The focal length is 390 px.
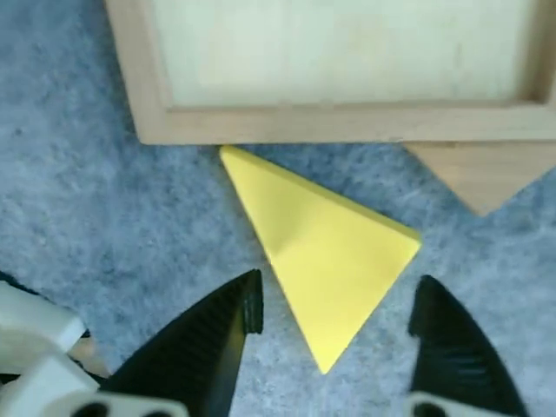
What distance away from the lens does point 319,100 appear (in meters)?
0.111

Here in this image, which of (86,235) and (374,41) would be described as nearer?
(374,41)

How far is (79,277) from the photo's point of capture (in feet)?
0.497

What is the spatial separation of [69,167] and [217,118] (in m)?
0.058

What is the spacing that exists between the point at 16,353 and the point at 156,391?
11.4cm

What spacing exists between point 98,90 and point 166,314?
88 millimetres

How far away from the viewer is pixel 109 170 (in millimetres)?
132

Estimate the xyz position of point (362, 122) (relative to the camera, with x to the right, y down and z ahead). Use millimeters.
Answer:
(21, -25, 111)

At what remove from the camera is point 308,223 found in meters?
0.125

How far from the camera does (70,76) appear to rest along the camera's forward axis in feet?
0.388

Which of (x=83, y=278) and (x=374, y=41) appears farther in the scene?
(x=83, y=278)

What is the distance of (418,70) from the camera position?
0.345 feet

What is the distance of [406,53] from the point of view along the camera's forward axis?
10.4cm

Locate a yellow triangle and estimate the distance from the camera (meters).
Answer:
[321,247], 0.128 meters

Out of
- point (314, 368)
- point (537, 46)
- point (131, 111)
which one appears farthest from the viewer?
point (314, 368)

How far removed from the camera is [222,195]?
0.132 metres

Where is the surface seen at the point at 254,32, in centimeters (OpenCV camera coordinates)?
(-0.9, -4.7, 10.5)

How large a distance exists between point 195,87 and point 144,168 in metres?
0.034
